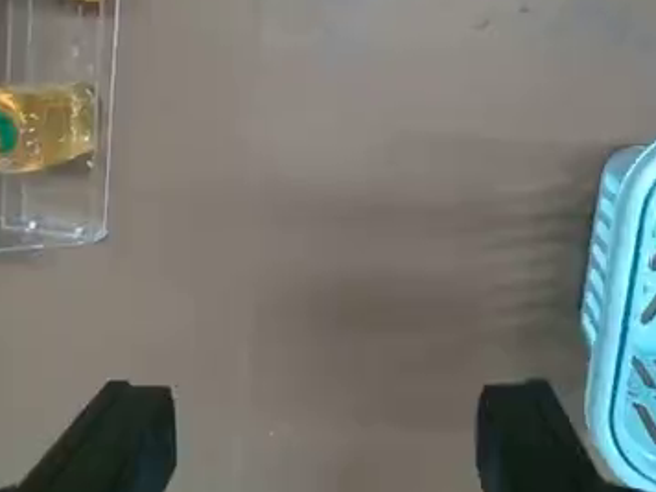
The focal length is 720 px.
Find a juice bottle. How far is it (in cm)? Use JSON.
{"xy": [32, 128], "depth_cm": 49.5}
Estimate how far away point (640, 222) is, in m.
0.404
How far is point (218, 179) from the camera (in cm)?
59.7
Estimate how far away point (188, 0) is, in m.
0.576
